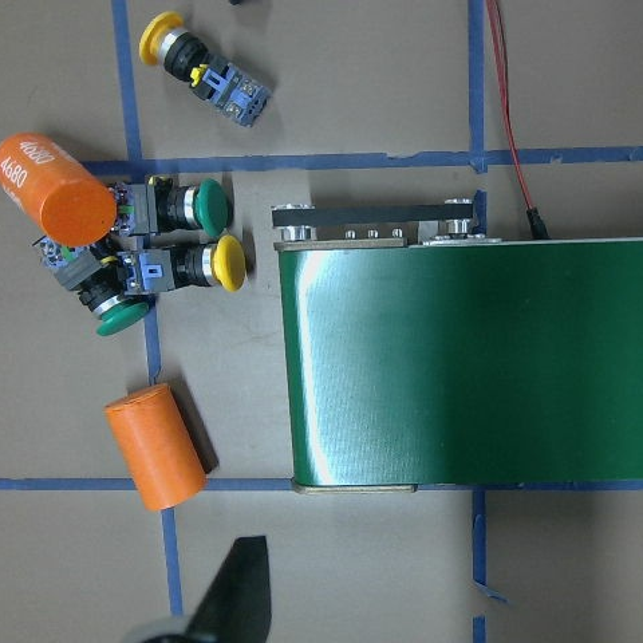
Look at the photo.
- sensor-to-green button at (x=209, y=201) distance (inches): 16.2
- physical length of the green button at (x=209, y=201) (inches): 1.5
